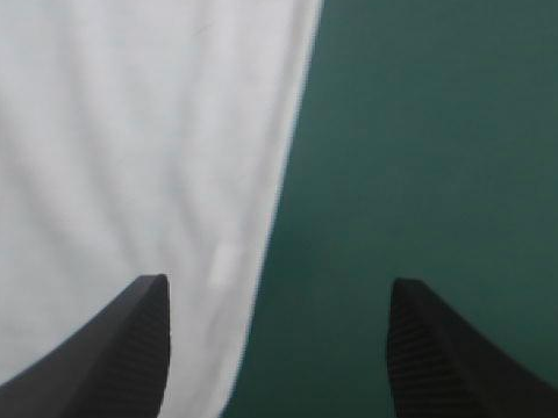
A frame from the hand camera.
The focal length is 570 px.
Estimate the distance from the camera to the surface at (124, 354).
I'd estimate 0.093 m.
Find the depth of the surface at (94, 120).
About 0.266 m from the camera.
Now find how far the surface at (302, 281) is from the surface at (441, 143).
Close to 0.096 m.
